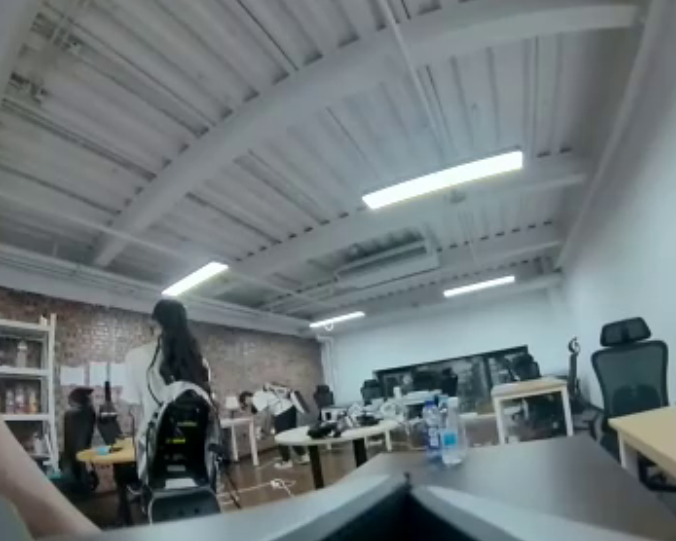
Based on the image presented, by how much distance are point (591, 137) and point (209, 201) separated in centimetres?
381.7

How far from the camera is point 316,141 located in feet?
8.327

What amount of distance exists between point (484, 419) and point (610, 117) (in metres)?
4.821

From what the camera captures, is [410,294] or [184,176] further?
[410,294]

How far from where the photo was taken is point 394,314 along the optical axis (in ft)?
16.236

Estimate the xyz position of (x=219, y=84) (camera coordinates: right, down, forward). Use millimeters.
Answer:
(-863, -1301, 1972)

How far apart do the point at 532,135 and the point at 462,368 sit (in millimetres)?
3811

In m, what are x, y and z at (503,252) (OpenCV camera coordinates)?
(2.529, -0.370, 4.122)

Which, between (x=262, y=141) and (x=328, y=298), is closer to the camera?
(x=262, y=141)

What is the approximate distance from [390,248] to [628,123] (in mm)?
3285

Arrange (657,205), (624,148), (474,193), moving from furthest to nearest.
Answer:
(474,193)
(624,148)
(657,205)

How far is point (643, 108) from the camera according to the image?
4.254 feet

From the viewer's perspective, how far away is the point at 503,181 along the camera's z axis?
9.106 ft

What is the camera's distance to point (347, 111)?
2.276 metres

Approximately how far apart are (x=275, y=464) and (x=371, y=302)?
10.100 feet

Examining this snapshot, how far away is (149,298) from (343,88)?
3.981 m

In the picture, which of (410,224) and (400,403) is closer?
(400,403)

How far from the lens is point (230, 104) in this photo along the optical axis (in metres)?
2.130

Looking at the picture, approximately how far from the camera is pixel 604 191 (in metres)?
2.274

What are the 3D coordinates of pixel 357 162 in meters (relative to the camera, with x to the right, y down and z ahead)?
(0.158, -1.023, 2.792)

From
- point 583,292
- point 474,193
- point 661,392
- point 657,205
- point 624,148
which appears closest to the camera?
point 661,392

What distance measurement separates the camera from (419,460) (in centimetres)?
88.9

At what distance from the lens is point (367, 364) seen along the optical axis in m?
5.039
